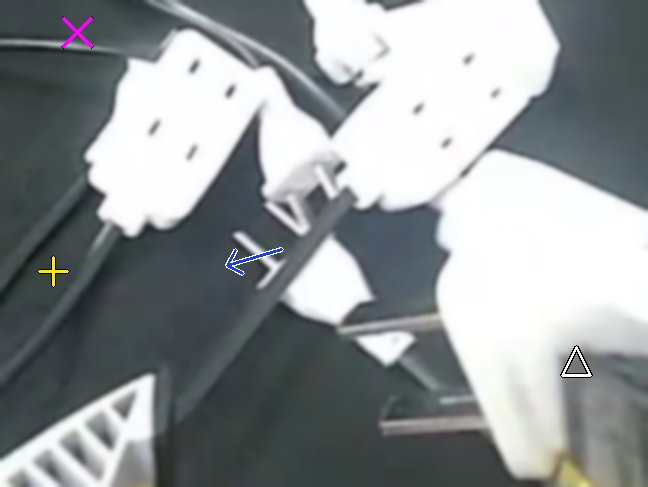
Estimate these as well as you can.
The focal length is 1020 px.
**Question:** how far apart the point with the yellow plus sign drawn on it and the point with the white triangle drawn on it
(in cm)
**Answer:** 18.7 cm

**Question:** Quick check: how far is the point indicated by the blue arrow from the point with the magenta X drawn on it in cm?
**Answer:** 9.6 cm

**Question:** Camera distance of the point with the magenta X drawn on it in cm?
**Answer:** 31.5 cm

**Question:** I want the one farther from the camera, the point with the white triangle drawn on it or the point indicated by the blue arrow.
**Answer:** the point indicated by the blue arrow

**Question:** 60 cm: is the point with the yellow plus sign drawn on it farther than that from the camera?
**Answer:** no

